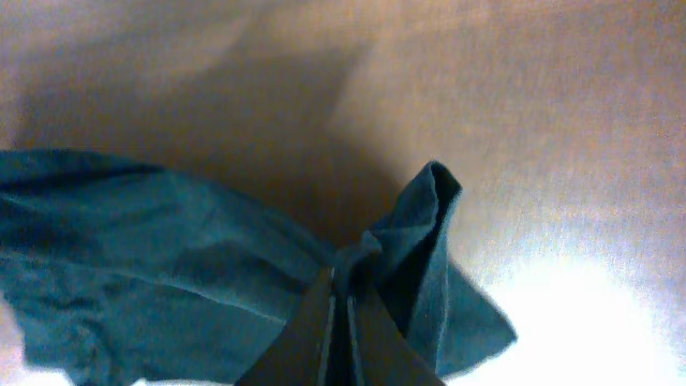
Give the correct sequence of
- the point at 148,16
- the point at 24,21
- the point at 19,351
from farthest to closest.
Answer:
the point at 19,351
the point at 24,21
the point at 148,16

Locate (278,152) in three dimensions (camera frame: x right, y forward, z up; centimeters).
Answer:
(-5.2, 29.3, 3.3)

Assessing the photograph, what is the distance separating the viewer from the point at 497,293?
259 mm

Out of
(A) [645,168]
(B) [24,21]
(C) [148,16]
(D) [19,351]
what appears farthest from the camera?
(D) [19,351]

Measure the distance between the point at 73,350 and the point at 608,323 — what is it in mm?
501

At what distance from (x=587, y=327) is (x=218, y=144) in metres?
0.322

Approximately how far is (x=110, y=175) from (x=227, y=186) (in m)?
0.108

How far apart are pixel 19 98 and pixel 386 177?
0.390 metres

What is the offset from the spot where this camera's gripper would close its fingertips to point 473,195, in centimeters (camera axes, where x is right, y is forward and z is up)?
(9.9, 16.2, 3.2)

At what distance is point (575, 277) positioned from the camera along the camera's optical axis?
245mm

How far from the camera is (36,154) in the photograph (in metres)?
0.323

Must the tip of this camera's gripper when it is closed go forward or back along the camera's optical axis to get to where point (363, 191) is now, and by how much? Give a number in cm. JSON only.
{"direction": "forward", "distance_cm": 18.3}

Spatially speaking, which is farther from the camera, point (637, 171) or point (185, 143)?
point (185, 143)

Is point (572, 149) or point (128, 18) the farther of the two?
point (128, 18)

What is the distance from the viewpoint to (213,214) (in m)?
0.290

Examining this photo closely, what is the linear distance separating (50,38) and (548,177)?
1.526 ft

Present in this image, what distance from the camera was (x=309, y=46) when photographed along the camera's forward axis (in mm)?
276

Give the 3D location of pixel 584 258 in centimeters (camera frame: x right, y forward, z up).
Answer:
(17.2, 24.2, -4.7)

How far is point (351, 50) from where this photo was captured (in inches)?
10.57

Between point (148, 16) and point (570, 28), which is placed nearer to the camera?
point (570, 28)

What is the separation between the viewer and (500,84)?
0.803 feet

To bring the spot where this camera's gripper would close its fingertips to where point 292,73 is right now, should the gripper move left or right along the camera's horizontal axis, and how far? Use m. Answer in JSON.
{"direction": "left", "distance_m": 0.039}

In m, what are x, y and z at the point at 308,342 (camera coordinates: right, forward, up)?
(-0.006, 0.064, -0.028)

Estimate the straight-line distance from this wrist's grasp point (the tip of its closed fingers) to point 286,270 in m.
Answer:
0.192

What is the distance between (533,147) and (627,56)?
79 mm

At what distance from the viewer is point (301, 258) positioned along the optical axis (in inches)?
10.88

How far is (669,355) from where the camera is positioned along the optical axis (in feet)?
0.770
